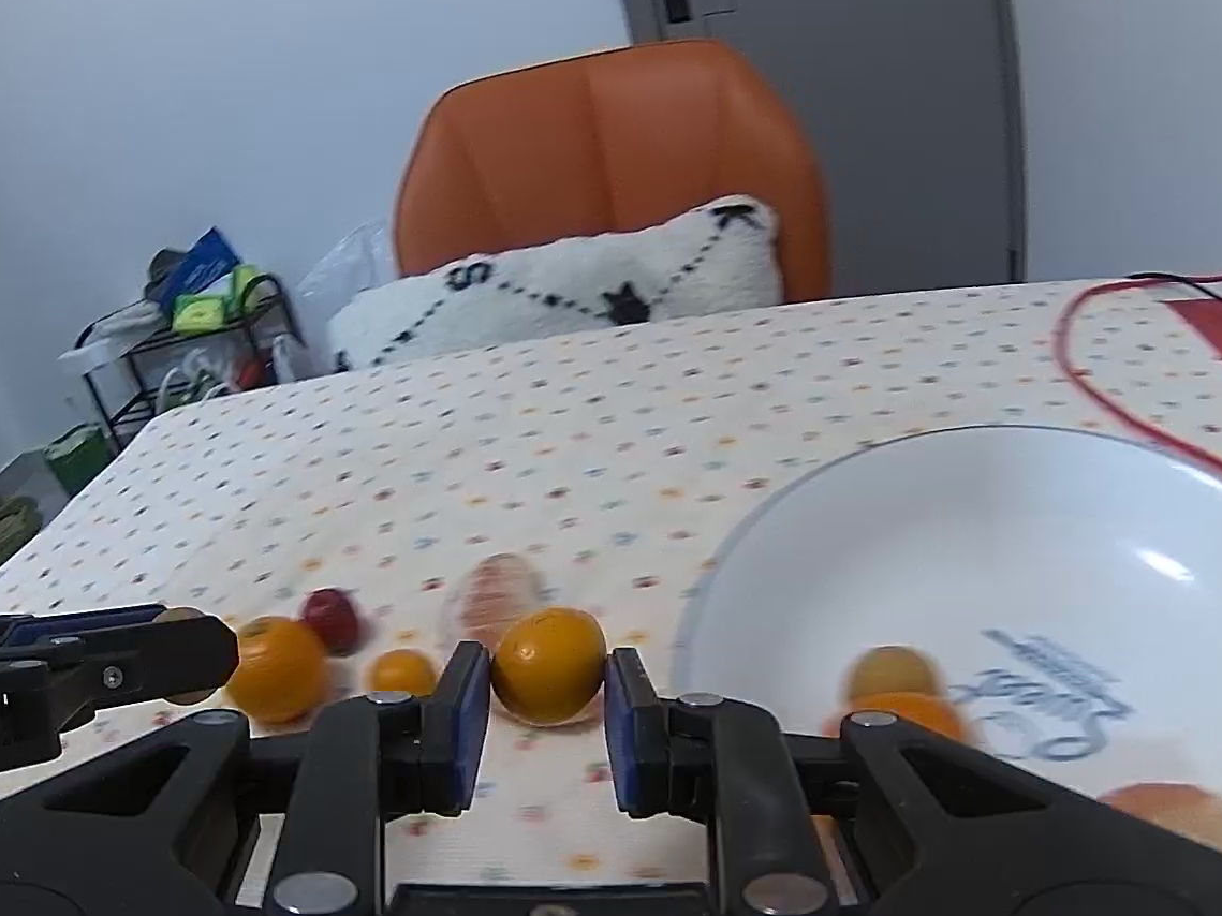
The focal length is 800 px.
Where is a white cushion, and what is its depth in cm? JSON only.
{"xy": [705, 260], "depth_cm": 79.9}
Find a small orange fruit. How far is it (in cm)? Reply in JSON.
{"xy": [550, 656], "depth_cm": 12.8}
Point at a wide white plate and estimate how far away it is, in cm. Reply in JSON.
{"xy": [1117, 618], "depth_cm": 21.2}
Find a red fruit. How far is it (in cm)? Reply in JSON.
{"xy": [329, 614], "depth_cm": 29.6}
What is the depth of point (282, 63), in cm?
171.4
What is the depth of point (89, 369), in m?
1.98
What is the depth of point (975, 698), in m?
0.21
